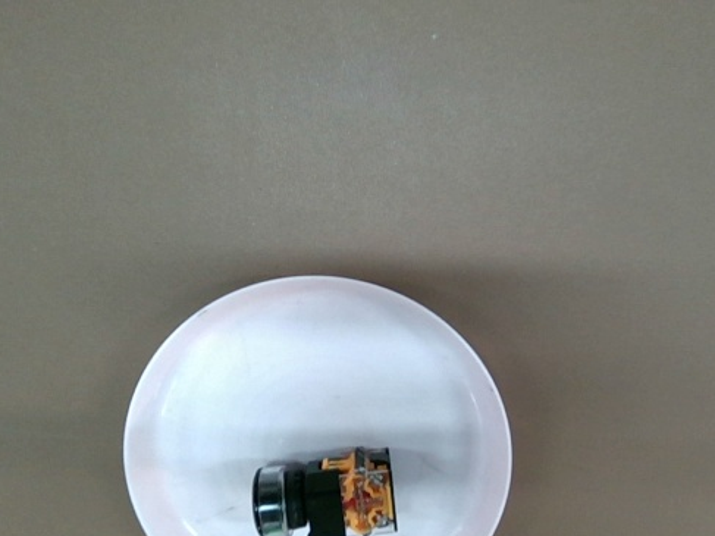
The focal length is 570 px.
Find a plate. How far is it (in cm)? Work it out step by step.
Position in the image: (297, 367)
Opposite edges: (124, 453), (510, 453)
Size in pixels = 510 - 124 = 386 px
Real size ≈ 18.3 cm
Distance from the camera = focal length × real size / size in pixels = 570 × 18.3 / 386 = 27.0 cm
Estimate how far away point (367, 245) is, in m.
0.27
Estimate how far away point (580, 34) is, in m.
0.25
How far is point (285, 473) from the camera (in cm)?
27.5
